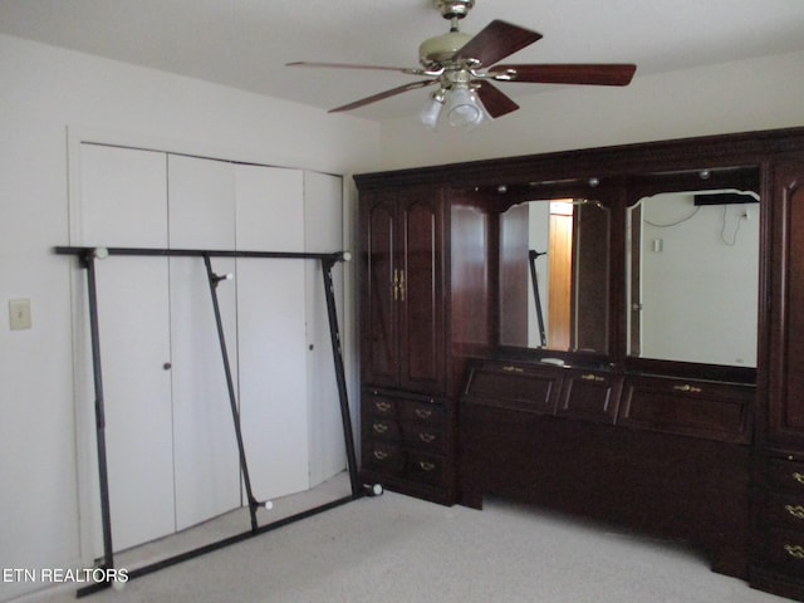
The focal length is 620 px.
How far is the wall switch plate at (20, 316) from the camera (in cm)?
264.1
